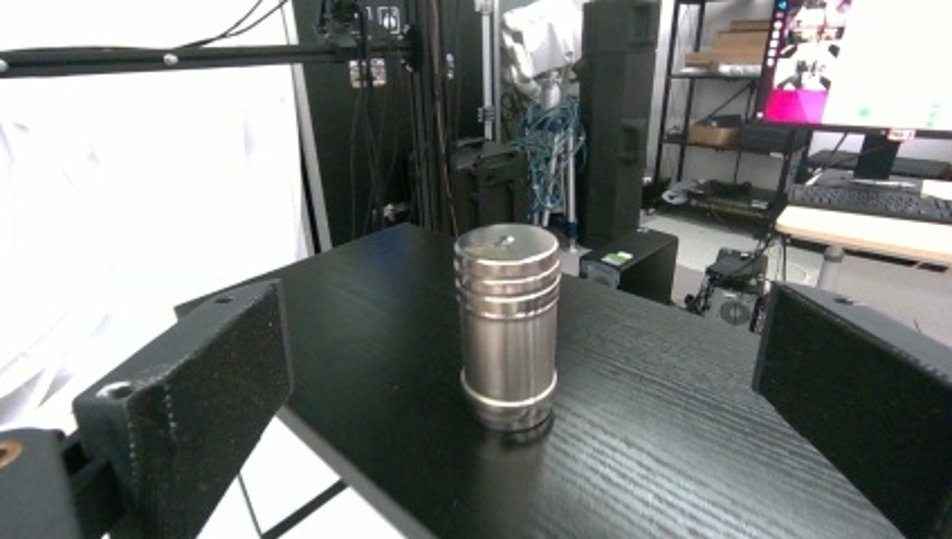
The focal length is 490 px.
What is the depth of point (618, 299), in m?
0.305
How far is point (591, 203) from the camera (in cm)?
246.9
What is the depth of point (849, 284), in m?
1.410
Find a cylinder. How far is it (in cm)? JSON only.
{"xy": [508, 326], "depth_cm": 18.5}
